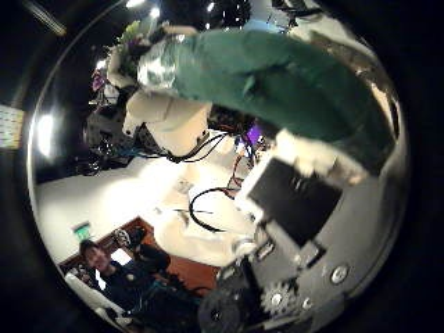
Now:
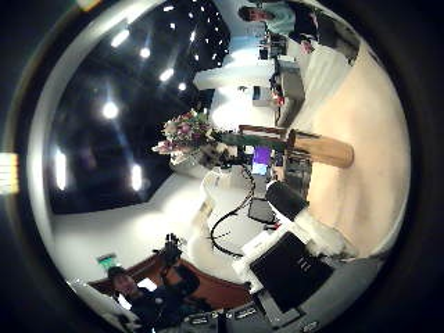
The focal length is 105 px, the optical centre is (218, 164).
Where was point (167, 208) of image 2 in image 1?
[145, 175]
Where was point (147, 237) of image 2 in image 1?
[123, 205]
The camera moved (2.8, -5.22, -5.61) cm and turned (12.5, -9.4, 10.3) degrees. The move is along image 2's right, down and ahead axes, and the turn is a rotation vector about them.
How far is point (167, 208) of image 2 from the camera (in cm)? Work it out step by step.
Match in image 1: (145, 175)
Lens distortion: too large to triangulate
Depth by eye ≈ 220.6 cm
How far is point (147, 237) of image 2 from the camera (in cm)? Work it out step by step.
Match in image 1: (123, 205)
Lens distortion: too large to triangulate
Depth by eye ≈ 148.3 cm
